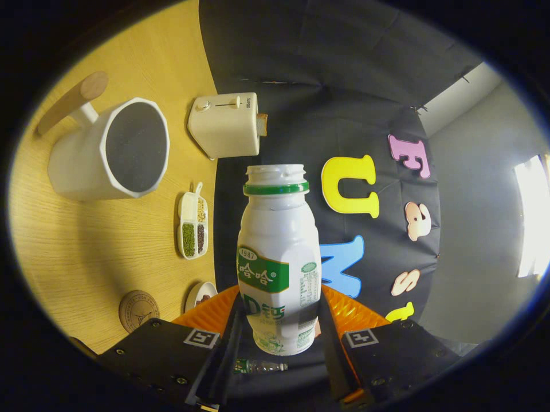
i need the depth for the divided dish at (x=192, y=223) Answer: Roughly 19.3 inches
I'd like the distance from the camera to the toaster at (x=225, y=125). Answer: Roughly 20.3 inches
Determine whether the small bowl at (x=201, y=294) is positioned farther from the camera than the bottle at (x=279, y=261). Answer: Yes
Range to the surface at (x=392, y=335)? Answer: Roughly 2.1 inches
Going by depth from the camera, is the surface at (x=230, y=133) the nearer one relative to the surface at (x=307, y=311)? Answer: No
